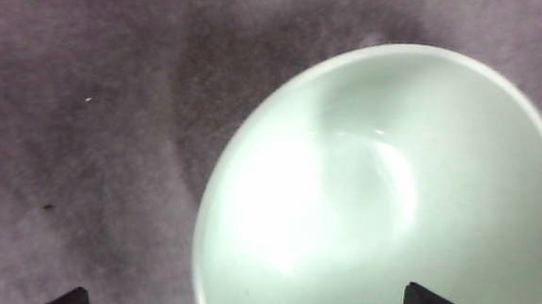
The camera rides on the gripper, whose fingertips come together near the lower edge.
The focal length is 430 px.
the green bowl seen at (386, 171) from gripper fingertips ... 10.4 centimeters
